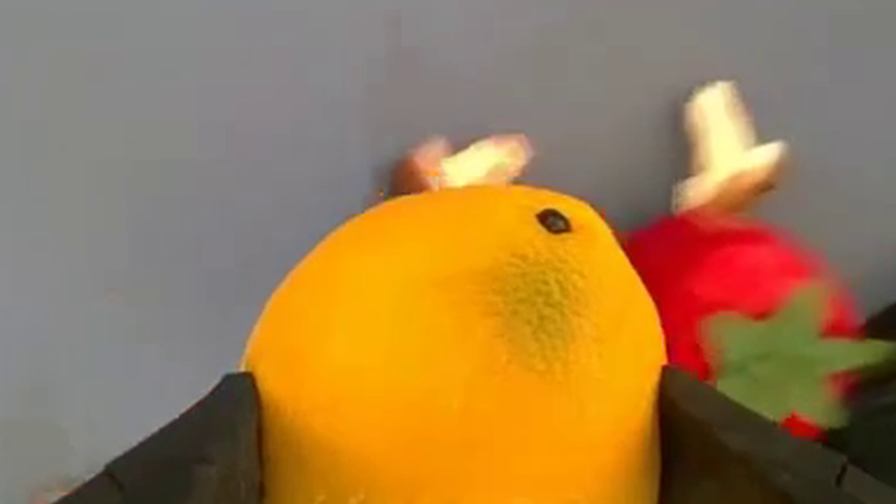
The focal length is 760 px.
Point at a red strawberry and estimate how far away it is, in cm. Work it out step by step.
Location: (762, 328)
Opposite edges: (624, 239), (851, 371)
Size in the image = √((851 − 624)² + (371 − 239)²) = 263 px
Physical size ≈ 6.4 cm
Depth = focal length × physical size ÷ size in the image = 760 × 6.4 ÷ 263 = 18.5 cm
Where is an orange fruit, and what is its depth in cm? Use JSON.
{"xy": [458, 356], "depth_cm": 8.6}
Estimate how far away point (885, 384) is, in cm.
21.2
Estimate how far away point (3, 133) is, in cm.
20.6
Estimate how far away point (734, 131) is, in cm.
20.8
